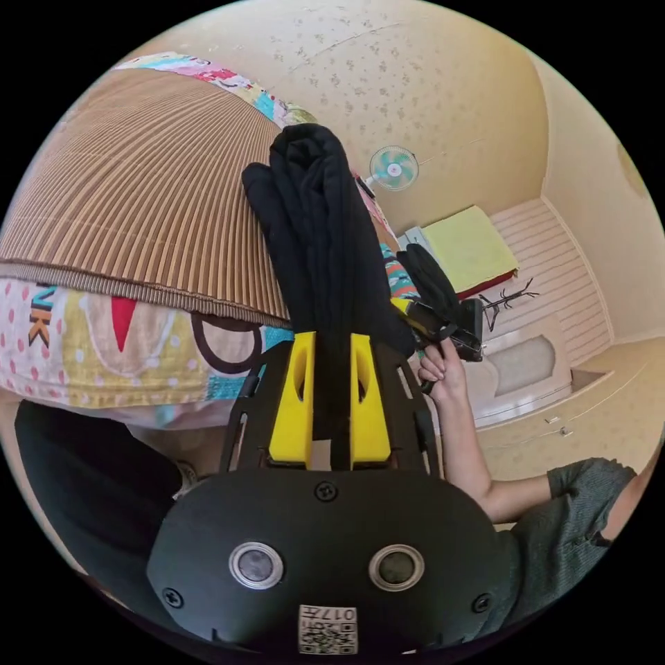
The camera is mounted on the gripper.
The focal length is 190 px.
Of pixel (245, 232) and pixel (260, 418), the camera is closer to pixel (260, 418).
Pixel (249, 217) appears at a camera distance of twenty-two centimetres.
Pixel (447, 268) has a depth from the camera of one hundred ninety-six centimetres.
Pixel (400, 174) lies at a distance from pixel (418, 265) of about one hundred eighteen centimetres.
Looking at pixel (190, 329) and pixel (400, 174), the camera sits closer to pixel (190, 329).
